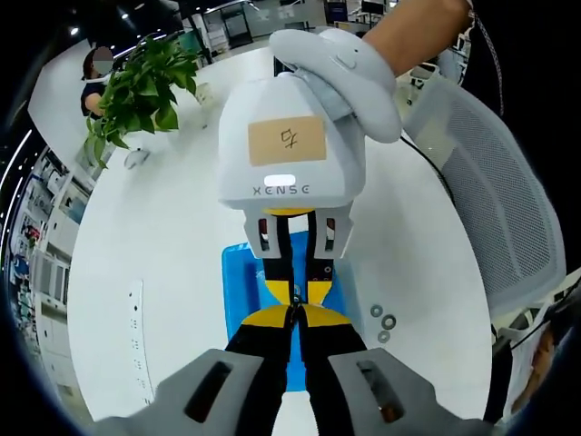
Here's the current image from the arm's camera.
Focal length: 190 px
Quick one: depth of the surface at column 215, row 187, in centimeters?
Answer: 33.5 centimeters
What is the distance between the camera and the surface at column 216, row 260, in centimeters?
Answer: 26.4 centimeters
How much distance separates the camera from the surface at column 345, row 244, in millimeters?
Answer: 145 millimeters
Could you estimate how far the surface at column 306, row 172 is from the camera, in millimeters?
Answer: 61 millimeters
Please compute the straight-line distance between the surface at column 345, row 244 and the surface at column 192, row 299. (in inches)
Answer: 9.2 inches
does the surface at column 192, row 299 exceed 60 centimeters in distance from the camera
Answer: no
